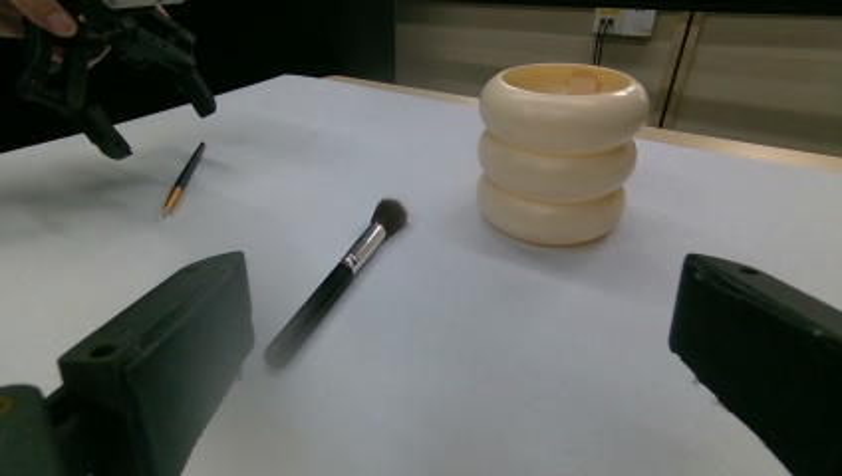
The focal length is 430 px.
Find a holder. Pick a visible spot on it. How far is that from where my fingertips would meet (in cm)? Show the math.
Where the fingertips would meet: pixel (454, 270), depth ≈ 11.2 cm
Holder: pixel (562, 151), depth ≈ 24.7 cm
Ahead = object depth - fingertip depth = 24.7 - 11.2 = 13.5 cm
Right of the fingertips ≈ 7.4 cm
Down from the fingertips ≈ -5.8 cm
Total distance = √(ahead² + right² + down²) = √(13.5² + 7.4² + (-5.8)²) = 16.5 cm
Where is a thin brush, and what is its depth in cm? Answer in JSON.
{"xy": [185, 177], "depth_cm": 38.3}
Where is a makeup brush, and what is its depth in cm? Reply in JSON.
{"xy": [338, 278], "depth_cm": 25.5}
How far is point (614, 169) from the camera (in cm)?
25.8
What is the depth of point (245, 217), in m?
0.33
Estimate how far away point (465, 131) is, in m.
0.47
